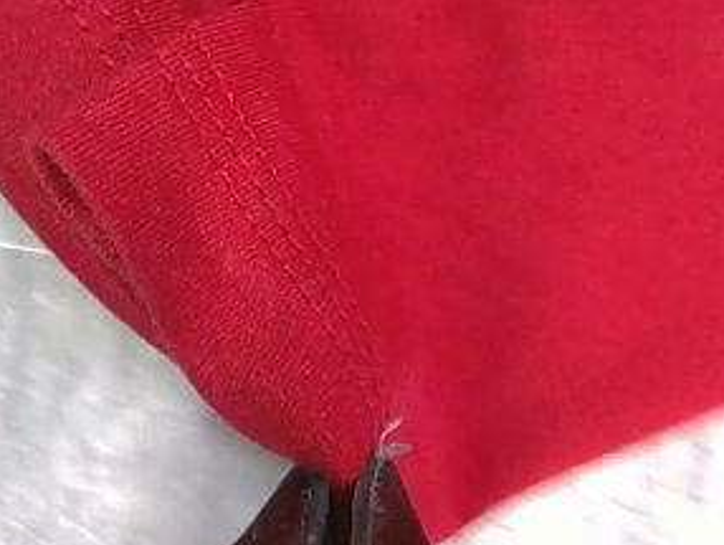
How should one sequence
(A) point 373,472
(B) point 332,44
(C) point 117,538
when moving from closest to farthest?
(A) point 373,472 → (B) point 332,44 → (C) point 117,538

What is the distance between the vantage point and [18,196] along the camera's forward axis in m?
0.156

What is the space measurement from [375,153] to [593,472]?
8.5 centimetres

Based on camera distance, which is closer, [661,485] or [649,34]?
[649,34]

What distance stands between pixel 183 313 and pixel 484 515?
90 millimetres

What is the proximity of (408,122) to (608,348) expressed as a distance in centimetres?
6.0

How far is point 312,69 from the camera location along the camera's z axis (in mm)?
167

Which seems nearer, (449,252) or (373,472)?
(373,472)

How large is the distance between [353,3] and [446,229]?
4.2 centimetres

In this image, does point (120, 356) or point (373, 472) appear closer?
point (373, 472)

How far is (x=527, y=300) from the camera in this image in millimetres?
187

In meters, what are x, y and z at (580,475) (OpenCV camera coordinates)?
(0.046, 0.043, 0.208)

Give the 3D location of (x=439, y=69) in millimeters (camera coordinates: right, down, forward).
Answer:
(13, -34, 171)

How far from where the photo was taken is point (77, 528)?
192 millimetres

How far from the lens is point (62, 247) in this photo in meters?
0.162

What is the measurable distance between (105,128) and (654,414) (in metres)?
0.123

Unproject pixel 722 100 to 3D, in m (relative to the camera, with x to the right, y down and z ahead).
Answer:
(0.065, -0.031, 0.181)

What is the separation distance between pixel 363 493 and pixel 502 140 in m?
0.077

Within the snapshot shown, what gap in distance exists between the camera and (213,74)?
5.69 inches

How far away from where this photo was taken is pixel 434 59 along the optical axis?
170 millimetres

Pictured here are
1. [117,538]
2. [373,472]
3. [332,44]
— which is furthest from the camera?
[117,538]

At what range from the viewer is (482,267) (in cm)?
18.4

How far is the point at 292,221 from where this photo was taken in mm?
146
